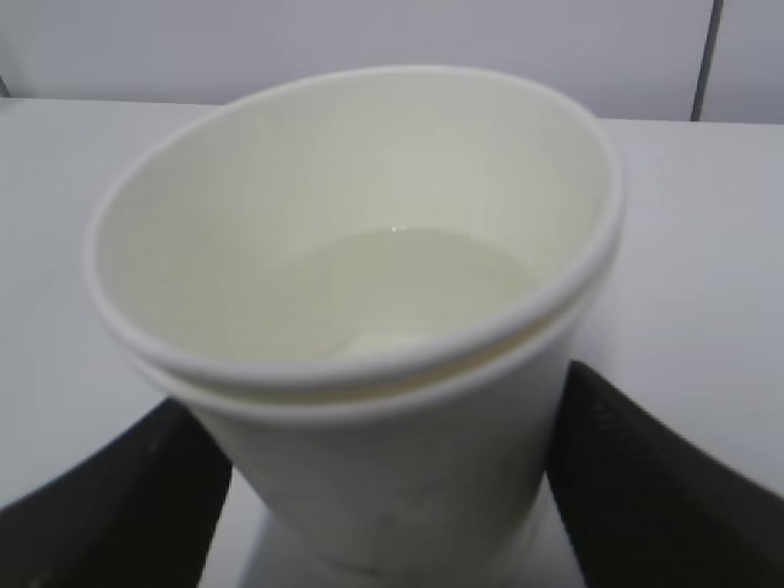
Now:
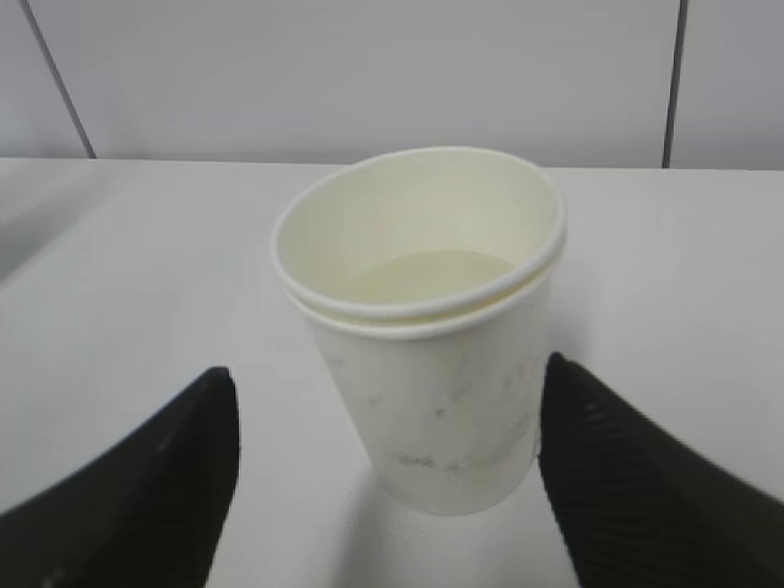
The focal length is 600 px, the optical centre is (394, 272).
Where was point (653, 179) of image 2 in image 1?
[686, 135]
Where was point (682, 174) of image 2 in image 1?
[723, 130]
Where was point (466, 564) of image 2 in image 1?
out of view
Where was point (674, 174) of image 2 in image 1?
[712, 130]
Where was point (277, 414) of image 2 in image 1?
hidden
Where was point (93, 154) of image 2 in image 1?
[8, 92]
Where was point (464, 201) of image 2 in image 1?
[445, 155]
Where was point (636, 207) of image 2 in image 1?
[662, 170]
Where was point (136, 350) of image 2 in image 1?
[8, 345]
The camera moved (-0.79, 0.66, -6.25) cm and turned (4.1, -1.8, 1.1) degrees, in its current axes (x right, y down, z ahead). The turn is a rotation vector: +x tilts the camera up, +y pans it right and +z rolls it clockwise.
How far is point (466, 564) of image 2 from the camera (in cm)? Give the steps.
Same point in image 1: out of view, so can't triangulate
Depth ≈ 16.6 cm
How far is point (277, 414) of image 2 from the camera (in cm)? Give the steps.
Same point in image 1: hidden, so can't triangulate
Depth ≈ 22.2 cm
